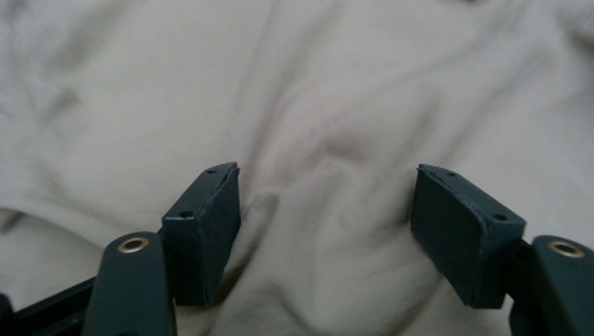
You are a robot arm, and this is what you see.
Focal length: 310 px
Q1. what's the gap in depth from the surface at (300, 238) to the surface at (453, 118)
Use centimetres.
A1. About 2.2 cm.

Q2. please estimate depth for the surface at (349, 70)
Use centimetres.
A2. About 13.7 cm.

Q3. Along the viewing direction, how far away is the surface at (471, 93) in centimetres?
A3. About 12.7 cm.

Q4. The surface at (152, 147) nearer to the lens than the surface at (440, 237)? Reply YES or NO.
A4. NO.

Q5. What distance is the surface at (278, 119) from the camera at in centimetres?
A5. About 12.5 cm.

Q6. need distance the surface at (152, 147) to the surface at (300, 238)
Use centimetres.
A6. About 7.2 cm.

